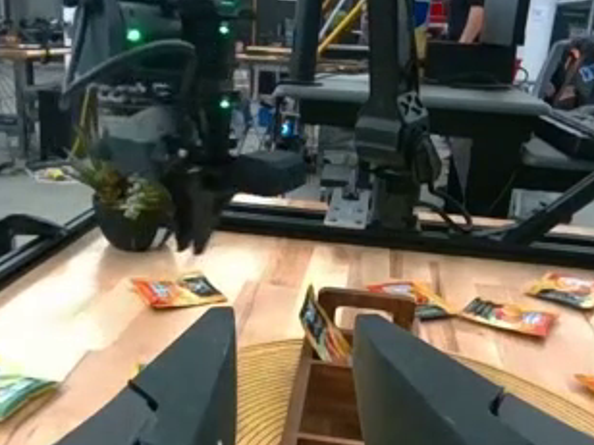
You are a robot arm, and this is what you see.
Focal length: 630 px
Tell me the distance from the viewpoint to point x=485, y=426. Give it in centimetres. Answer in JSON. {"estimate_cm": 6.8}
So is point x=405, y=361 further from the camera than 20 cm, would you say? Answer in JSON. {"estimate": false}
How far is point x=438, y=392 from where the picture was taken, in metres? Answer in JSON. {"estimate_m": 0.077}
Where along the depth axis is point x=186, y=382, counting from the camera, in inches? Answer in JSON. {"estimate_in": 3.0}
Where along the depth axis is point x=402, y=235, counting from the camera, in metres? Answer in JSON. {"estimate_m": 0.870}
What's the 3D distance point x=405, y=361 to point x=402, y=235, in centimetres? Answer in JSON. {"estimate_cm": 79.4}
